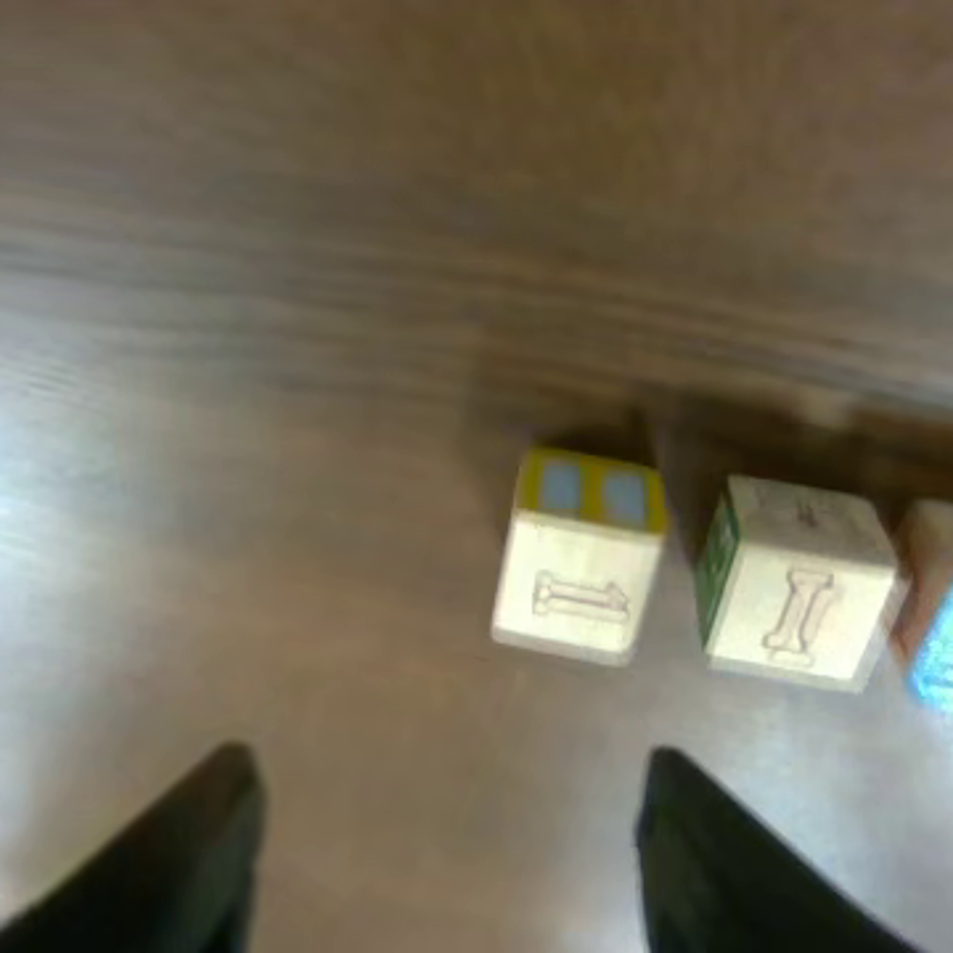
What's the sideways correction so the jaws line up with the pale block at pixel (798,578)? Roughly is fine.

Right: 7 centimetres.

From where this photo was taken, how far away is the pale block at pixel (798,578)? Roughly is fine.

~17 centimetres.

